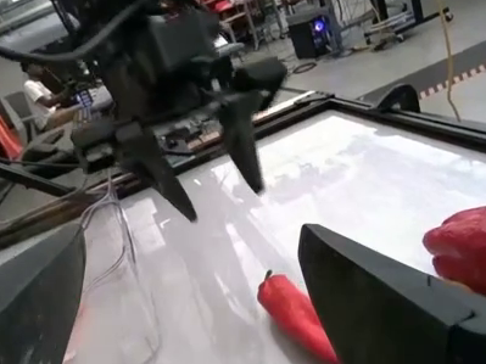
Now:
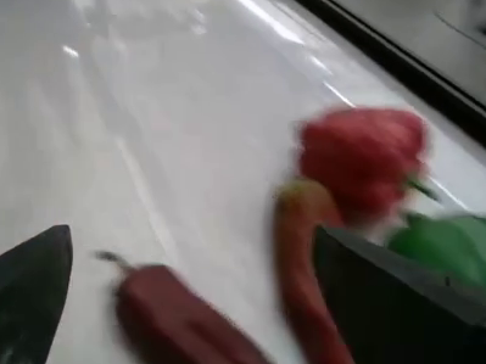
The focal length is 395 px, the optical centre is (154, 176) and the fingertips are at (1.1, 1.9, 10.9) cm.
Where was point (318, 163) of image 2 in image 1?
[450, 266]
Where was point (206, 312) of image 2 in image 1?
out of view
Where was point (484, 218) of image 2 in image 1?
out of view
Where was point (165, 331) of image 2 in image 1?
out of view
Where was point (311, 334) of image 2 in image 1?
out of view
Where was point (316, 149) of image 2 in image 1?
[442, 254]
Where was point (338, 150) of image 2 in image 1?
[460, 249]
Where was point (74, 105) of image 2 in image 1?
[241, 268]
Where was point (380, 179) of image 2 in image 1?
out of view
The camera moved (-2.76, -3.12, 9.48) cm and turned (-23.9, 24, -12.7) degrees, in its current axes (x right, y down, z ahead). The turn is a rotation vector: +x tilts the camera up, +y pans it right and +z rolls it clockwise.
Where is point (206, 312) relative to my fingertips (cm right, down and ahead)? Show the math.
Same point in image 1: out of view, so can't triangulate
Depth by eye: about 19.5 cm
Right of the camera = (x - centre x) * depth / focal length = (206 - 154) * 19.5 / 395 = 2.6 cm
Down from the camera = (y - centre y) * depth / focal length = (312 - 176) * 19.5 / 395 = 6.7 cm
From the fingertips = (right, down, depth) - fingertips = (2.6, 6.7, 19.5) - (1.1, 1.9, 10.9) = (1.5, 4.8, 8.6) cm
Between the fingers? no
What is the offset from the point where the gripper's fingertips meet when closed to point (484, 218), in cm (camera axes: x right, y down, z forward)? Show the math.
Same point in image 1: out of view, so can't triangulate
Depth by eye: about 18.5 cm
Right of the camera: about 15.7 cm
Down from the camera: about 2.0 cm
From the fingertips = (right, down, depth) - fingertips = (15.7, 2.0, 18.5) - (1.1, 1.9, 10.9) = (14.6, 0.1, 7.6) cm
Between the fingers? no
